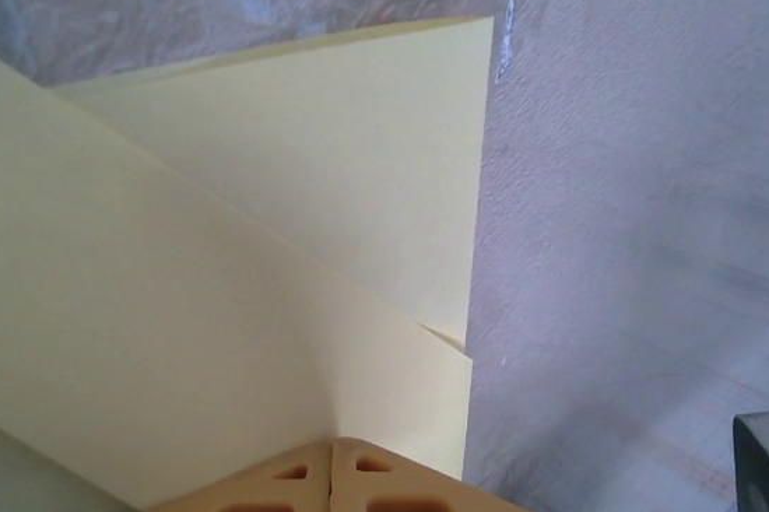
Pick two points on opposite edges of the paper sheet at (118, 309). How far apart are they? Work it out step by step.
True span ≈ 3.3 cm
Endpoints: (32, 446), (197, 186)
Span in pixels = √((197 − 32)² + (446 − 186)²) = 308 px
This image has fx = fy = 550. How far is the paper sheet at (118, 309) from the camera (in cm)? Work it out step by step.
Depth = focal length × true span / span in pixels = 550 × 3.3 / 308 = 5.9 cm
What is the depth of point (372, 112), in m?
0.071
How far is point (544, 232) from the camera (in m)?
0.112
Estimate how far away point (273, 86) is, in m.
0.061
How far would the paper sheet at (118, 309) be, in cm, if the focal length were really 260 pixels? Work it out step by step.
Depth = focal length × true span / span in pixels = 260 × 3.3 / 308 = 2.8 cm
